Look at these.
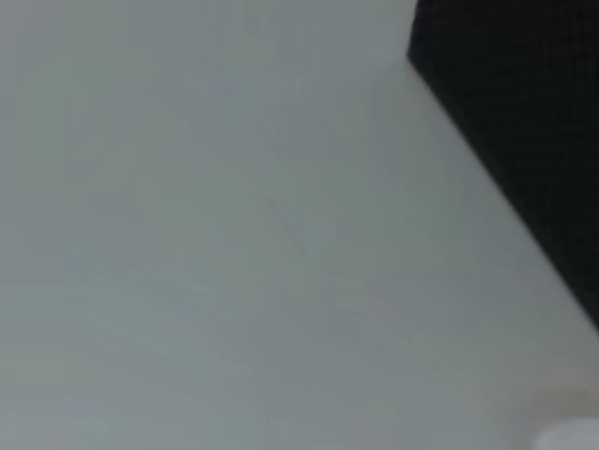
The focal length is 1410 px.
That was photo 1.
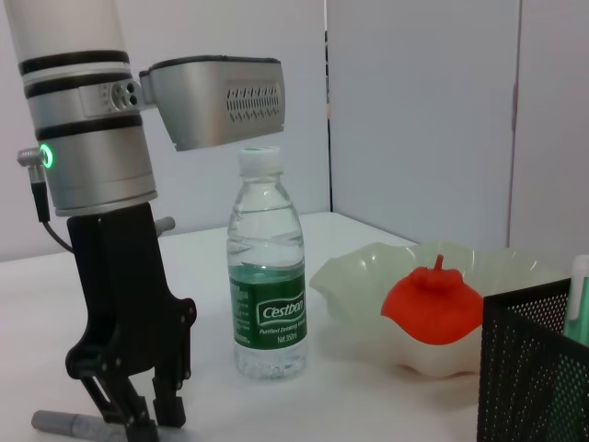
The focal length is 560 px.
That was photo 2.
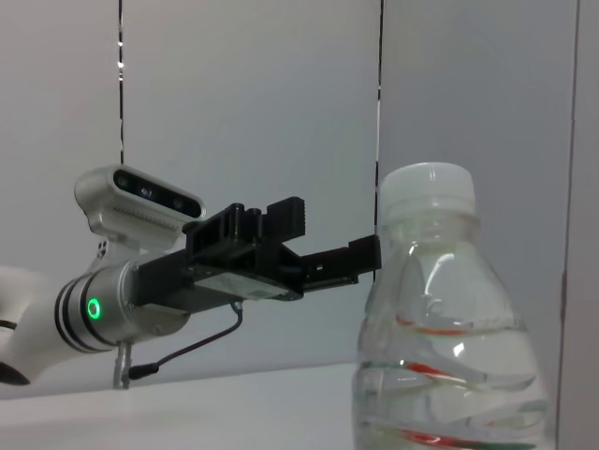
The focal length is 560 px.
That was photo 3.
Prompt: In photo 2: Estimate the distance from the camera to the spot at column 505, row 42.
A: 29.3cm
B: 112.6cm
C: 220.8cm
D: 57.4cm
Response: D: 57.4cm

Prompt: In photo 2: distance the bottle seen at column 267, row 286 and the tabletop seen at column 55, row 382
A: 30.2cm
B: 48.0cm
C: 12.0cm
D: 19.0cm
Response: D: 19.0cm

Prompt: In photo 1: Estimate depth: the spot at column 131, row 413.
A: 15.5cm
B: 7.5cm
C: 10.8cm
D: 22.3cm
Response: D: 22.3cm

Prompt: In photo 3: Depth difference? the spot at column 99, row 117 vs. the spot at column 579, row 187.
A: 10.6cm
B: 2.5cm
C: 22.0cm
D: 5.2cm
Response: C: 22.0cm

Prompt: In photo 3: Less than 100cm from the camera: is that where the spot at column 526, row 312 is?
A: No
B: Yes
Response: B: Yes

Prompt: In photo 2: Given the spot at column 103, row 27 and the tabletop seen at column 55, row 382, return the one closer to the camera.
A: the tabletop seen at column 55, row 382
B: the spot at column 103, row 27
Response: B: the spot at column 103, row 27

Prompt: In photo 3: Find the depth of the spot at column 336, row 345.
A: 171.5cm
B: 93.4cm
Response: B: 93.4cm

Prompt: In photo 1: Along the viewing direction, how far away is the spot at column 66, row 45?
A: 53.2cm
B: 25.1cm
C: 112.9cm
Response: B: 25.1cm

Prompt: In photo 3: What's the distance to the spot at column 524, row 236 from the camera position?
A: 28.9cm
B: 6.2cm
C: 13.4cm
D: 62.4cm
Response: D: 62.4cm

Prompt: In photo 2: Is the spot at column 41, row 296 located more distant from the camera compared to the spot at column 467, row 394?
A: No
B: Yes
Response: B: Yes

